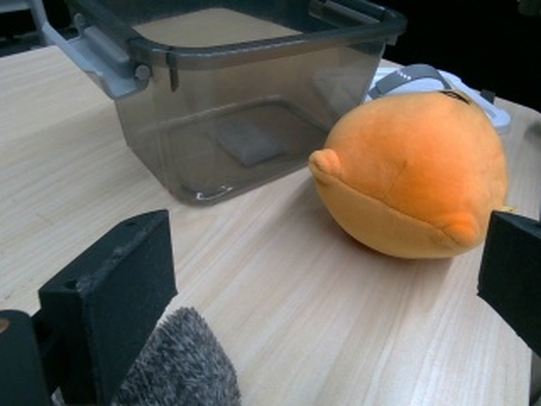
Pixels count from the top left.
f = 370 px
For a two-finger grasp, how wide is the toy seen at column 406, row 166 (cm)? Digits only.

12.9

